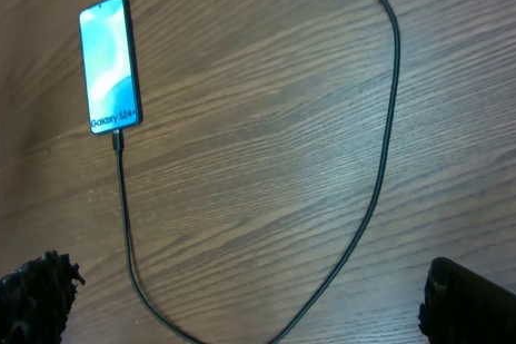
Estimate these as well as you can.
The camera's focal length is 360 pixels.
What is the longest measurement of the phone? -> approximately 15.6 centimetres
Estimate depth: the phone. -> approximately 43.3 centimetres
